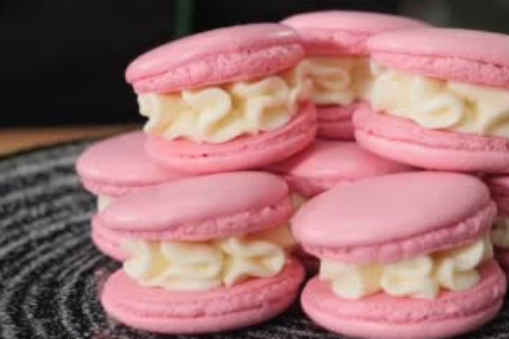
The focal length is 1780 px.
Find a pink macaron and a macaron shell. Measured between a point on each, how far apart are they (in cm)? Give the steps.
Pink macaron: pixel (402, 256), depth ≈ 40.1 cm
Macaron shell: pixel (408, 311), depth ≈ 40.8 cm
Offset in the image plane ≈ 1.3 cm
Depth offset = 40.8 - 40.1 = 0.7 cm
Total distance = sqrt(offset in the image plane^2 + depth offset^2) = sqrt(1.3^2 + 0.7^2) = 1.5 cm
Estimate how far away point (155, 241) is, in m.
0.419
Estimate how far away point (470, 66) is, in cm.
43.1
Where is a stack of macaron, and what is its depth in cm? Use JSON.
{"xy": [358, 183], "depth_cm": 42.2}
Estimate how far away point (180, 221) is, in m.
0.409
